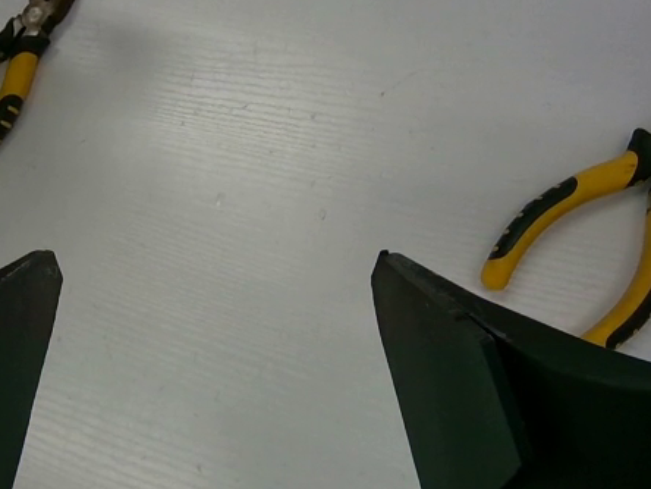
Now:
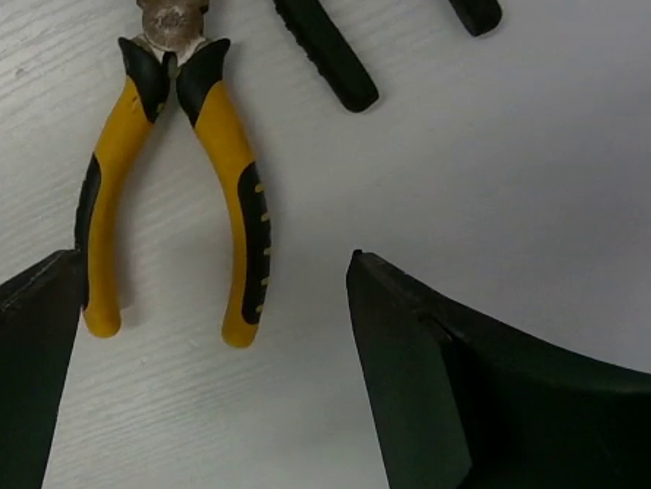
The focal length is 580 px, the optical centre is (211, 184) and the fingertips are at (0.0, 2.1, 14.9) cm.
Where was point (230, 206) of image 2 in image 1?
[645, 270]
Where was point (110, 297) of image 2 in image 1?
[515, 264]
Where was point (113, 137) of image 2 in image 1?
[598, 176]
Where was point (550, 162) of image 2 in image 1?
out of view
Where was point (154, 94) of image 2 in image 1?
[644, 172]
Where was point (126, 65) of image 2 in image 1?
[632, 144]
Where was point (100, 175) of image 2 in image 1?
[573, 190]
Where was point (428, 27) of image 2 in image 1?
out of view
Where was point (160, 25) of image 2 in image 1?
out of view
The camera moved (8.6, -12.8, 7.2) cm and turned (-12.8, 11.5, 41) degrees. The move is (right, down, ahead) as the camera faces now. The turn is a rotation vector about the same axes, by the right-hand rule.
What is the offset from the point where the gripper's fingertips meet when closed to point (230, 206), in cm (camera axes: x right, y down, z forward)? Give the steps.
Same point in image 1: (645, 270)
Lens distortion: small
Corrected for the turn = (645, 270) rotated by (12.8, -11.5, -41) degrees = (420, -98)
Parallax in y = -98 - 206 = -304 px
Pixels from centre = -98 - 184 = -282 px
Depth = (focal length * move down - pixels from centre * move ahead) / parallax = (580 * (-12.8) - (-282) * 7.2) / (-304) = (-7424 - (-2030.4)) / (-304) = -5393.6 / (-304) = 17.7 cm
Right of the camera = (x - centre x) * depth / focal length = (230 - 211) * 17.7 / 580 = 0.6 cm
Down from the camera = (y - centre y) * depth / focal length = (206 - 184) * 17.7 / 580 = 0.7 cm
From the fingertips = (right, down, depth) - fingertips = (0.6, 0.7, 17.7) - (0.0, 2.1, 14.9) = (0.6, -1.4, 2.8) cm
Between the fingers? no
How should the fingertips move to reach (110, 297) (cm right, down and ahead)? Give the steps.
Same point in image 1: (515, 264)
Lens distortion: small
Corrected for the turn = (515, 264) rotated by (12.8, -11.5, -41) degrees = (330, -27)
Parallax in y = -27 - 297 = -324 px
Pixels from centre = -27 - 184 = -211 px
Depth = (focal length * move down - pixels from centre * move ahead) / parallax = (580 * (-12.8) - (-211) * 7.2) / (-324) = (-7424 - (-1519.2)) / (-324) = -5904.8 / (-324) = 18.2 cm
Right of the camera = (x - centre x) * depth / focal length = (110 - 211) * 18.2 / 580 = -3.2 cm
Down from the camera = (y - centre y) * depth / focal length = (297 - 184) * 18.2 / 580 = 3.5 cm
From the fingertips = (right, down, depth) - fingertips = (-3.2, 3.5, 18.2) - (0.0, 2.1, 14.9) = (-3.2, 1.4, 3.3) cm
Between the fingers? no
